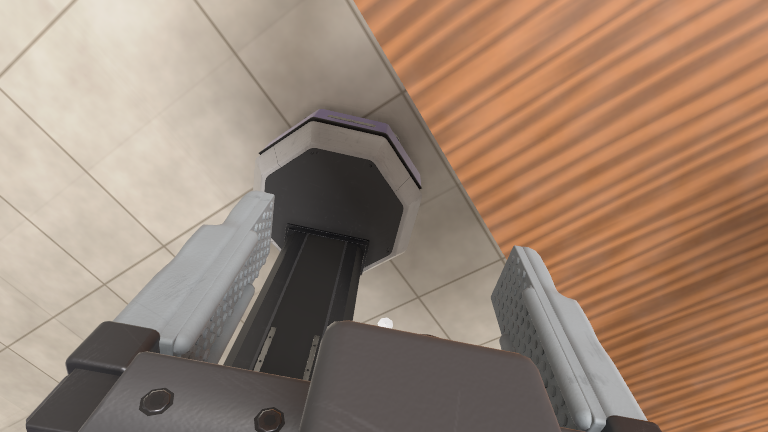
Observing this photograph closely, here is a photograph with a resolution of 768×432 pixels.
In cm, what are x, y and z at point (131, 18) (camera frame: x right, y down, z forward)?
(-73.3, -57.3, 112.5)

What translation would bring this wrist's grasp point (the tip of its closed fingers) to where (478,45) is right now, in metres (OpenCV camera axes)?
(0.082, -0.165, 0.187)

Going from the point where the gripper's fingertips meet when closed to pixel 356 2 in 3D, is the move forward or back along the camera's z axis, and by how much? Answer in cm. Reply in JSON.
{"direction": "forward", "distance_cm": 17.5}

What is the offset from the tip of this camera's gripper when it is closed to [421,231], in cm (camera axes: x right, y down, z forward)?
(13.5, 4.4, 126.1)

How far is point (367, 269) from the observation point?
3.960ft

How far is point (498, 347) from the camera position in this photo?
5.494 feet

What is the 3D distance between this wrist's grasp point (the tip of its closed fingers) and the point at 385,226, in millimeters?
970

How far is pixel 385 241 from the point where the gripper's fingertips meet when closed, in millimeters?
996

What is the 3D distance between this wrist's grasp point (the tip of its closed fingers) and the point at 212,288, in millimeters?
75

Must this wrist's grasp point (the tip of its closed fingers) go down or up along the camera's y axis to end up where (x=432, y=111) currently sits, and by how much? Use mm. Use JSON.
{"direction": "up", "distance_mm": 114}

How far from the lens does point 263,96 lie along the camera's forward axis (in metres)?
1.213

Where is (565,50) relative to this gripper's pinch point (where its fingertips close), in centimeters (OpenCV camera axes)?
(15.9, -16.0, 18.6)

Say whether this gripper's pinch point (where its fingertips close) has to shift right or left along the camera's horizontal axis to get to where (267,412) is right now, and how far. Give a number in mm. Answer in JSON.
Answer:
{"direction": "left", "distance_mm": 21}

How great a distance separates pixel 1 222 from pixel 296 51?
1.350 meters

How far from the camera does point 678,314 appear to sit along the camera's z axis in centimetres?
47.7

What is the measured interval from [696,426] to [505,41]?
630 mm

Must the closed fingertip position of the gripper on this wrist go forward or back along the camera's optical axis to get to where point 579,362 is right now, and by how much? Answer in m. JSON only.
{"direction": "back", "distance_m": 0.054}

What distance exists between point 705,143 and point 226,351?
185.6 cm

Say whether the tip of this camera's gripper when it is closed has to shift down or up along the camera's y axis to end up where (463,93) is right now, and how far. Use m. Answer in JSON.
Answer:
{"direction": "up", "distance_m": 0.128}

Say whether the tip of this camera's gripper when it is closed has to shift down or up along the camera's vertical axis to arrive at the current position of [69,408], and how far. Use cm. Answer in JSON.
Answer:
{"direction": "down", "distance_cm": 2.0}
